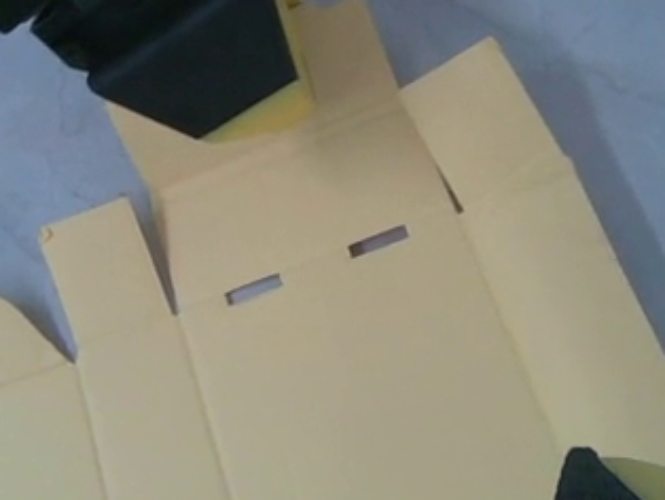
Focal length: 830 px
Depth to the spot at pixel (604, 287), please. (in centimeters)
It's about 27.1cm away.

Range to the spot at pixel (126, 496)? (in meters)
Approximately 0.275m.

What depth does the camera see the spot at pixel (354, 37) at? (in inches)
I'd estimate 11.6in.

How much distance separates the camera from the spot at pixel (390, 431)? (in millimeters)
The depth is 272mm.

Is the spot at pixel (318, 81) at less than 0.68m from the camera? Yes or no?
Yes.

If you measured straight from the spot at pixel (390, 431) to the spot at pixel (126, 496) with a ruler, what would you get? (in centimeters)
I'd say 9.0cm.

